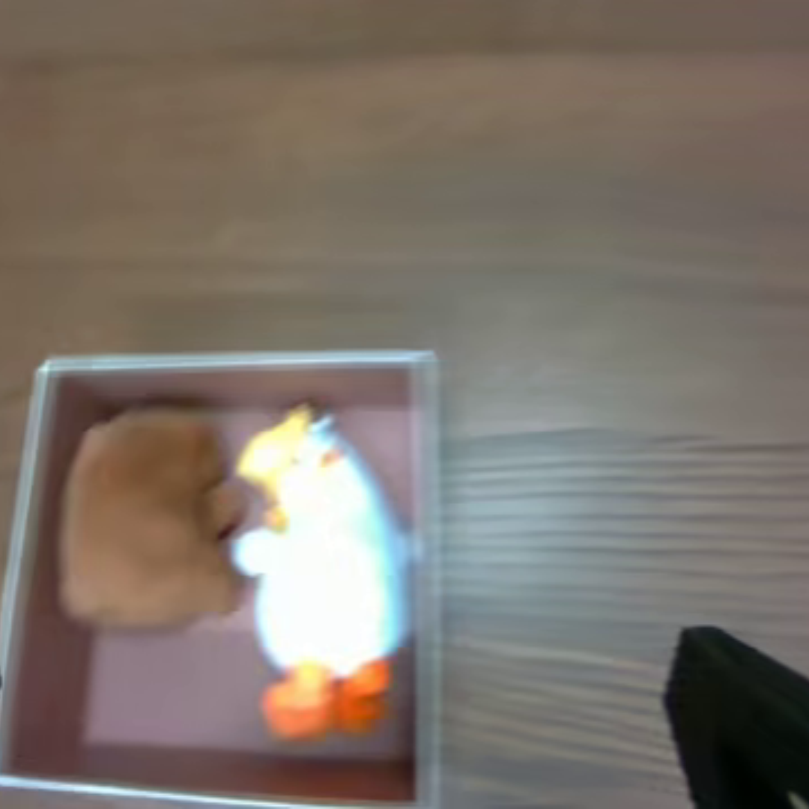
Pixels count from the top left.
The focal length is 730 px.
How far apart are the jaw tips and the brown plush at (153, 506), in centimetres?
25.8 centimetres
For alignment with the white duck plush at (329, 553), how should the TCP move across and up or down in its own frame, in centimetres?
right 0.3 centimetres; down 12.9 centimetres
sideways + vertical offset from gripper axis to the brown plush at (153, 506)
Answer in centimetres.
left 7.9 centimetres; down 11.5 centimetres
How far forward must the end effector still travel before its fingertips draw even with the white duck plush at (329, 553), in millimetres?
200 millimetres
